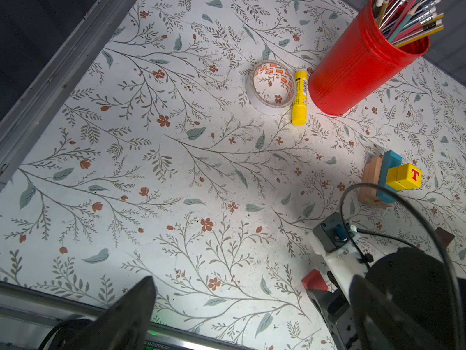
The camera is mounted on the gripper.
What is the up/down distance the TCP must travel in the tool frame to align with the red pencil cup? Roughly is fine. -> up: 0.10 meters
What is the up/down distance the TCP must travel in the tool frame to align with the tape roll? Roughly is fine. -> up: 0.07 meters
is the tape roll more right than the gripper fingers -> yes
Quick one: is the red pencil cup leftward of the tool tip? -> no
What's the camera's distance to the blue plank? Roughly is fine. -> 0.37 meters
